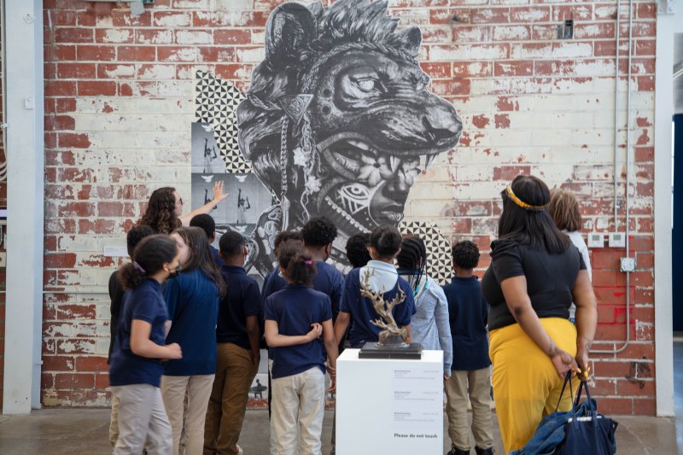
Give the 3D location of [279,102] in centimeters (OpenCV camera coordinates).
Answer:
(-55, -111, 710)

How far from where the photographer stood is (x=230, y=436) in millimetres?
5180

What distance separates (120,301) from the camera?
4.97m

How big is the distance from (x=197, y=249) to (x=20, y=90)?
129 inches

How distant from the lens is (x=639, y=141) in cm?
688

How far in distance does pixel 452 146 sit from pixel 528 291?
3.33 meters

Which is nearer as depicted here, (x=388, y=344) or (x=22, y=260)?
(x=388, y=344)

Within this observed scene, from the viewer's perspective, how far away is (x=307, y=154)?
708 cm

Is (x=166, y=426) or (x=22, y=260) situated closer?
(x=166, y=426)

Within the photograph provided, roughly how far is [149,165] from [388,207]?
2.17 m

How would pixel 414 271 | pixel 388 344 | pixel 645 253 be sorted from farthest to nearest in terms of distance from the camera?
pixel 645 253
pixel 414 271
pixel 388 344

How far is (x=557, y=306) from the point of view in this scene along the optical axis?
3857 millimetres

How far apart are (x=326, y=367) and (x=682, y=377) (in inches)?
224

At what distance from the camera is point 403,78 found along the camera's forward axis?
7.04 m

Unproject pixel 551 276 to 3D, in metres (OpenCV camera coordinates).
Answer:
(1.02, 0.23, 3.84)

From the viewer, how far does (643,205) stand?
6871 millimetres

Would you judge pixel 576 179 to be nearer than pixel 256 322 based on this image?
No

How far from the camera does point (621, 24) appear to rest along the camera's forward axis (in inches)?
271

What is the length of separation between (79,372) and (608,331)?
4.67m

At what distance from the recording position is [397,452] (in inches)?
152

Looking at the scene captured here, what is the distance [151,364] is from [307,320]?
0.96 meters

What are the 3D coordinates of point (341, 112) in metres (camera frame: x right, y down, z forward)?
(0.00, -1.03, 7.07)

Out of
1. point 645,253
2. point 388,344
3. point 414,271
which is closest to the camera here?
point 388,344
